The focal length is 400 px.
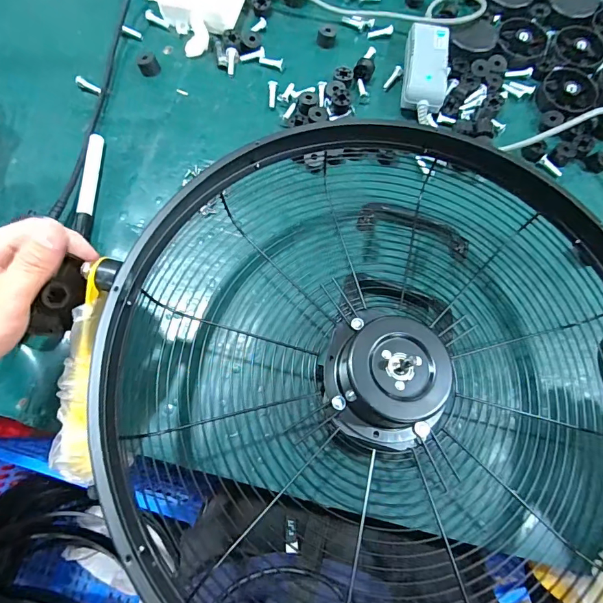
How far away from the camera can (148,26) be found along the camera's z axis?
539 millimetres

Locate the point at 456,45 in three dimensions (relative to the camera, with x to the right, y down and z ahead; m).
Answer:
(0.200, -0.329, 0.521)

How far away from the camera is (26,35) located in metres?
0.54

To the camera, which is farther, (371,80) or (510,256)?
(371,80)

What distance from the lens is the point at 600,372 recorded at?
42.8cm

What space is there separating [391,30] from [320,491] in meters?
0.57

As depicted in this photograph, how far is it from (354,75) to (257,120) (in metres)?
0.14

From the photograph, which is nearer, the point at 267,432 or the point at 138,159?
the point at 267,432

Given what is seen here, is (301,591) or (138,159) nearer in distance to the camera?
(301,591)

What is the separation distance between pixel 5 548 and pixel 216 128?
1.01 metres

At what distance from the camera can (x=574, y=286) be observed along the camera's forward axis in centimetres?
39.1

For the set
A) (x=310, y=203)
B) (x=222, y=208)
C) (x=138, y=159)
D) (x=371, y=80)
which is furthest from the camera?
(x=371, y=80)

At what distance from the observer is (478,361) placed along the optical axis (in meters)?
0.43

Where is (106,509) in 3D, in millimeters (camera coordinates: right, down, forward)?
(-115, 123, 240)

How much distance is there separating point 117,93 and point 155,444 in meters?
0.42

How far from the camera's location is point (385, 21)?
541 mm

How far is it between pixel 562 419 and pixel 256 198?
1.267ft

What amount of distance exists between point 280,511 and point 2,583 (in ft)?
2.80

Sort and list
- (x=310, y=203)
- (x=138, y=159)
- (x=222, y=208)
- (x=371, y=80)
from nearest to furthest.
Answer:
(x=222, y=208), (x=310, y=203), (x=138, y=159), (x=371, y=80)

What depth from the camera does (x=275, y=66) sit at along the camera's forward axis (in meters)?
0.52

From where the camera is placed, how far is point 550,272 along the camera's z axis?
0.40m

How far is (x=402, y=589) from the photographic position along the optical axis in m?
0.40

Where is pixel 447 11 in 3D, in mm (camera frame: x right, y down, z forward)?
(192, -382, 535)
